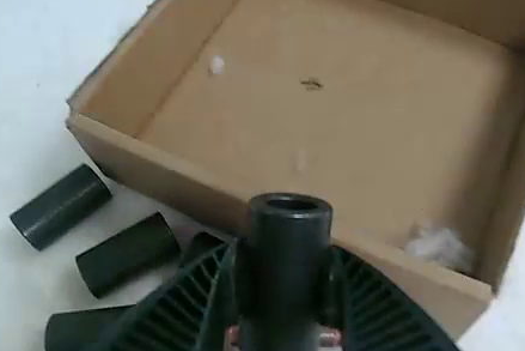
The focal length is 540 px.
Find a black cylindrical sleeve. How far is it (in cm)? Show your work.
Position in the image: (286, 230)
Edge pixels: (236, 273), (322, 286)
Size in pixels = √((322 − 236)² + (286 − 273)²) = 87 px
Real size ≈ 2.1 cm
Distance = focal length × real size ÷ size in pixels = 540 × 2.1 ÷ 87 = 13.0 cm
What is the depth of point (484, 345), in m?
0.20
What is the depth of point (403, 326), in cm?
10.0
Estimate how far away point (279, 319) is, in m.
0.12
